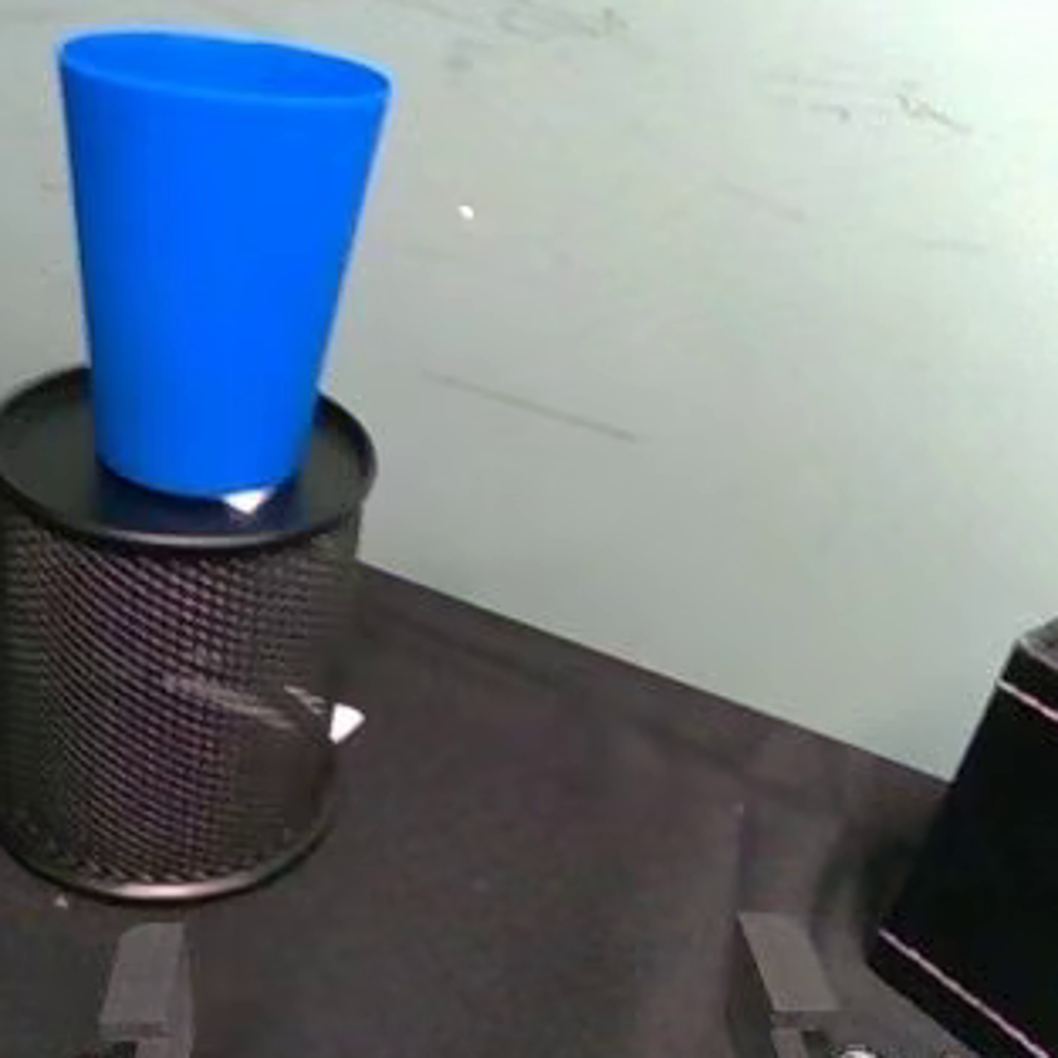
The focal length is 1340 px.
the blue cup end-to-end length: 9.6 centimeters
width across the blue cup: 4.9 centimeters
